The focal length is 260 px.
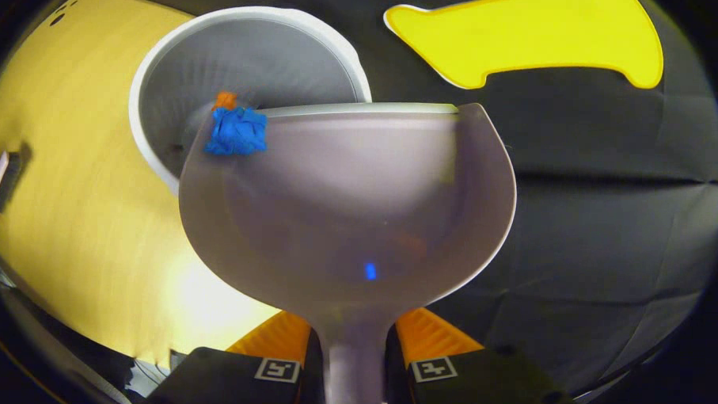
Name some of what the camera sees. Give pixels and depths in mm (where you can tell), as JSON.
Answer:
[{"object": "pale dustpan", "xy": [351, 212], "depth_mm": 173}, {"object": "bin", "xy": [256, 62]}, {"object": "crumpled blue scrap", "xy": [236, 131], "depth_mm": 157}]

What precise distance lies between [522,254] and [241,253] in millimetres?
469

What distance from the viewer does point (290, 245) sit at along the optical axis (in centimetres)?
16.4

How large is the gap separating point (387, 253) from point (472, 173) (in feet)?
0.288

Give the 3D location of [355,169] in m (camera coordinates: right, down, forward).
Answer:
(-0.002, -0.026, 0.173)

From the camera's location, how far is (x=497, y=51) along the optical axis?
0.169m

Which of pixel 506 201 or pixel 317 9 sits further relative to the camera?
pixel 317 9

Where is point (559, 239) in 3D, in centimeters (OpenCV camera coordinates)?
(35.8, 8.3, 34.5)

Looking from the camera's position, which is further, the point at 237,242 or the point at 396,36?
the point at 396,36

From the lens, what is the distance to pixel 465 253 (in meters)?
0.140

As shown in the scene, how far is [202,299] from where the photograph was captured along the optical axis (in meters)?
0.314

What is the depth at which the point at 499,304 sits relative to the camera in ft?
1.461

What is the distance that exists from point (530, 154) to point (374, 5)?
315 mm

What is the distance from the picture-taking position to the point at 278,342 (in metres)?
0.091

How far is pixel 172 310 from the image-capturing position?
28.4cm

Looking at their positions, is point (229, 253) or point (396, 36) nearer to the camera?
point (229, 253)

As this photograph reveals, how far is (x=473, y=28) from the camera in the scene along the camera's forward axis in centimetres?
15.5

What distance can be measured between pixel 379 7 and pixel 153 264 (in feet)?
1.545
